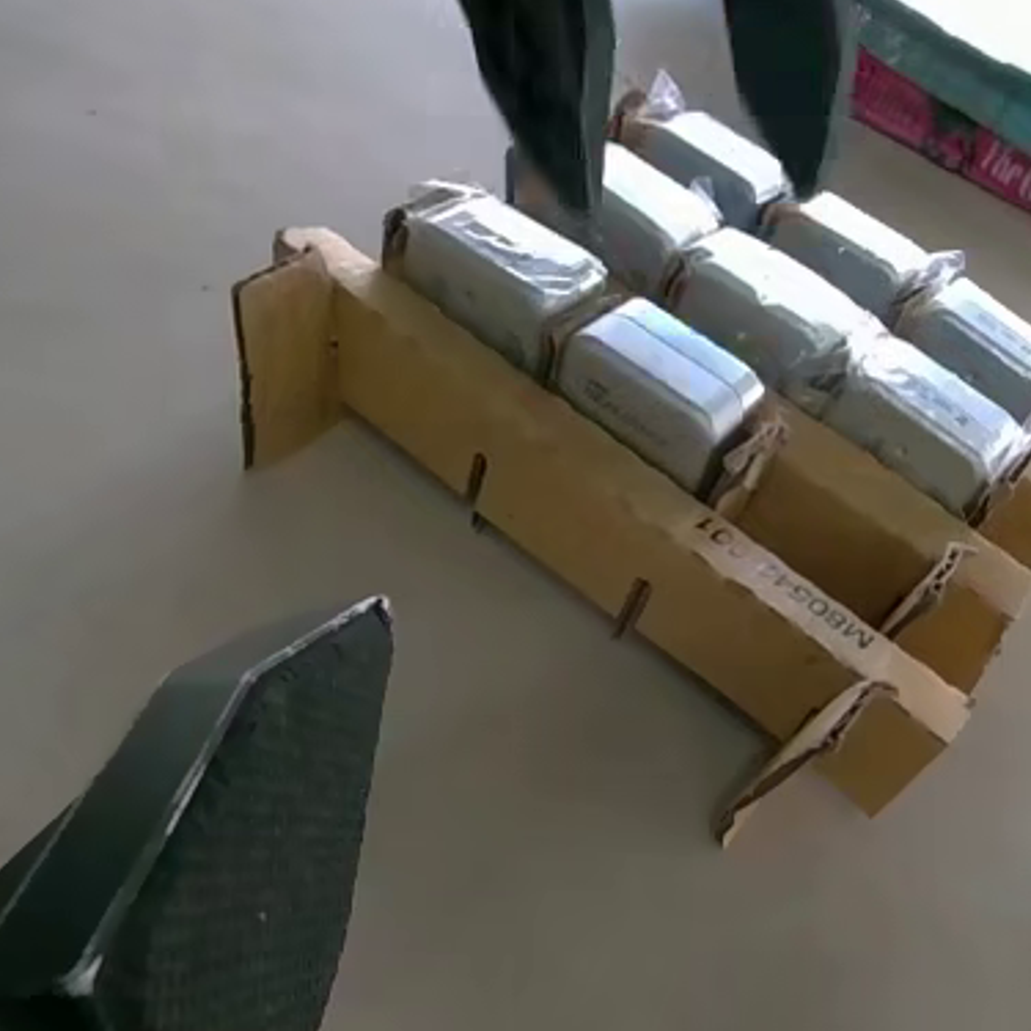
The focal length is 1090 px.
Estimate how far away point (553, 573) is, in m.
0.259
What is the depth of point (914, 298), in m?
0.292
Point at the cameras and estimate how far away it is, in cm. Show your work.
Position in the image: (666, 389)
Edges: (572, 321), (735, 442)
Span in pixels = √((735 - 572)² + (442 - 321)²) = 203 px
Actual span ≈ 4.6 cm
Depth = focal length · actual span / span in pixels = 1090 · 4.6 / 203 = 24.7 cm
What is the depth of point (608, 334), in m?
0.239
